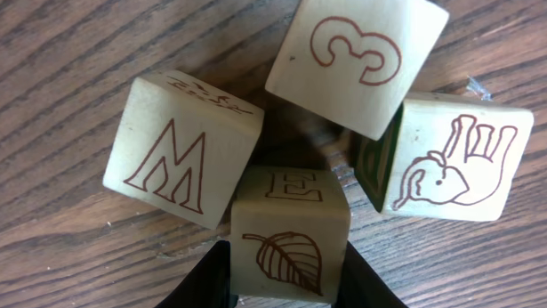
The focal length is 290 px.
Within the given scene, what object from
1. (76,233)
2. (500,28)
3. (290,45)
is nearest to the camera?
(290,45)

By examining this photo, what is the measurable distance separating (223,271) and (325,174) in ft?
0.140

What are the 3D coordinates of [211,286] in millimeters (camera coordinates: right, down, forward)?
(-15, 31, 68)

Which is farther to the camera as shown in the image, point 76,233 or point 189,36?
point 76,233

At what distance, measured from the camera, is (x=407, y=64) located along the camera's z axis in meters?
0.061

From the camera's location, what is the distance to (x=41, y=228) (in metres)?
0.110

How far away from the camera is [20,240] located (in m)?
0.112

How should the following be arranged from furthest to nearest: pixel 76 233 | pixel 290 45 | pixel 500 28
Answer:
pixel 76 233 → pixel 500 28 → pixel 290 45

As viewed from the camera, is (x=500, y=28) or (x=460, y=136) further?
(x=500, y=28)

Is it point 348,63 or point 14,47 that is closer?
point 348,63

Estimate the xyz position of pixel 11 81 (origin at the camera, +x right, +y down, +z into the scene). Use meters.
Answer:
(-0.084, -0.023, 0.093)

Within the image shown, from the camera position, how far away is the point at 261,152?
0.325 ft

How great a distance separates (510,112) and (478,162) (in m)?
0.013

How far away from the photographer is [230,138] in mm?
67

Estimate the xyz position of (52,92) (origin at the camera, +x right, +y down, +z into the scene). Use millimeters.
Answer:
(-72, -20, 94)

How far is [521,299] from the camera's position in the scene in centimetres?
11.8

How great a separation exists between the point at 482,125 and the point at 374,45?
0.031 metres

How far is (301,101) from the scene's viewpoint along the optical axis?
6.4 centimetres

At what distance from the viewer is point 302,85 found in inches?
2.49

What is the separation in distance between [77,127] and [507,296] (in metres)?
0.178

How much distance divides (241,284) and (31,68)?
0.093 m

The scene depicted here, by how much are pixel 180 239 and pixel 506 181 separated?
10.4cm

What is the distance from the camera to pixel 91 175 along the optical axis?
10.3cm
